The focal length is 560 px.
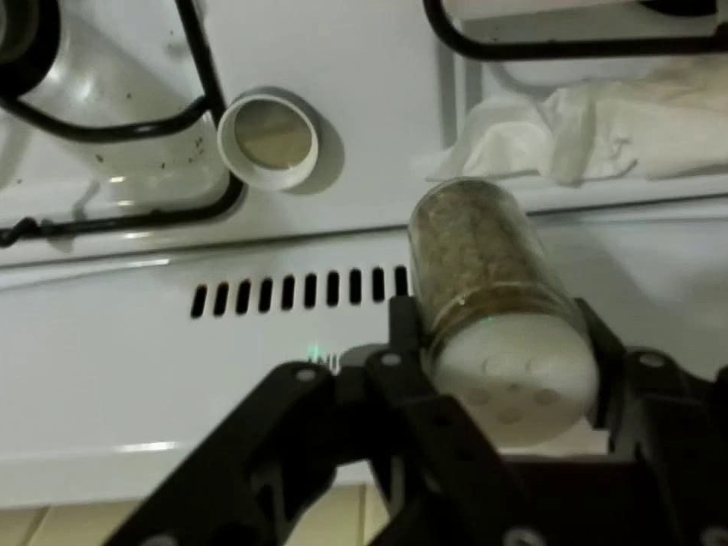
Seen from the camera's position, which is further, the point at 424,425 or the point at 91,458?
the point at 91,458

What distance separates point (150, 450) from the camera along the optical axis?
22.7cm

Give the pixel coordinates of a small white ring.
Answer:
(270,180)

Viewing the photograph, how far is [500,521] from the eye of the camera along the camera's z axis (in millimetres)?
71

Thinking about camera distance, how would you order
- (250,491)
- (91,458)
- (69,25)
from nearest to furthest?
(250,491) → (91,458) → (69,25)

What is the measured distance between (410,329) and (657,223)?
187 mm

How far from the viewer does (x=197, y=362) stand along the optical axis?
9.79 inches

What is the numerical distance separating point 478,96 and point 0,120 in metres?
0.235

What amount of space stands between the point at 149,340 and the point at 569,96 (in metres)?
0.221

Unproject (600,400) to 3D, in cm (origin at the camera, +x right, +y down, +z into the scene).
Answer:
(5.8, 3.1, 13.5)

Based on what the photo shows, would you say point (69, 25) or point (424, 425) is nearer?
point (424, 425)

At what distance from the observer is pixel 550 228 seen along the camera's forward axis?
0.895 feet

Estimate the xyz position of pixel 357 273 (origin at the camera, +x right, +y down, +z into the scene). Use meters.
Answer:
(-0.003, 0.000, 0.271)

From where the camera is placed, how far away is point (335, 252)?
278 millimetres

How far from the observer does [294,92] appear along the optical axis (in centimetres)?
24.7

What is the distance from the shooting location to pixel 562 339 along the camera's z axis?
13.1cm

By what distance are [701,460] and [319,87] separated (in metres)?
0.208

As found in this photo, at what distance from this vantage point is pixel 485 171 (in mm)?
263
